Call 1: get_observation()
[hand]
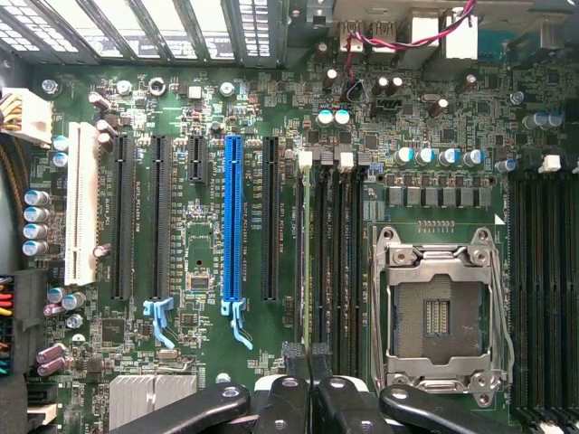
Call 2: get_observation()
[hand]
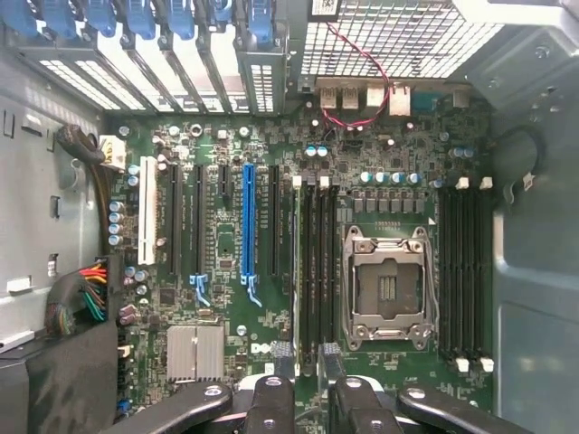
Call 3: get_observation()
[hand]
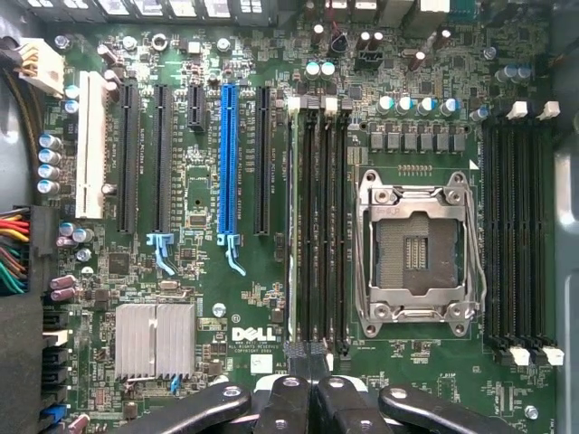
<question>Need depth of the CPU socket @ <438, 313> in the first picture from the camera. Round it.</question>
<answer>It's roughly 20 cm from the lens.</answer>
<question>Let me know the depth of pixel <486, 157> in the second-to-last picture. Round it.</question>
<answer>31 cm from the camera.</answer>
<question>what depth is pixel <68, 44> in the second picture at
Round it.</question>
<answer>Roughly 19 cm from the viewpoint.</answer>
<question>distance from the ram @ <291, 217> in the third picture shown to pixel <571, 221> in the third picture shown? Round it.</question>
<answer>Best guess: 17 cm.</answer>
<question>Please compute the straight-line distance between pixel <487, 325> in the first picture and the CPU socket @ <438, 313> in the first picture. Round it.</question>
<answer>I'd say 3 cm.</answer>
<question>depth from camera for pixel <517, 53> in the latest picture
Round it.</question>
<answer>Close to 23 cm.</answer>
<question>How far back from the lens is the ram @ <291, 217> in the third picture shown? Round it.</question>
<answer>About 22 cm from the camera.</answer>
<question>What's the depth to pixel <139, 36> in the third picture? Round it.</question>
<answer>22 cm, roughly.</answer>
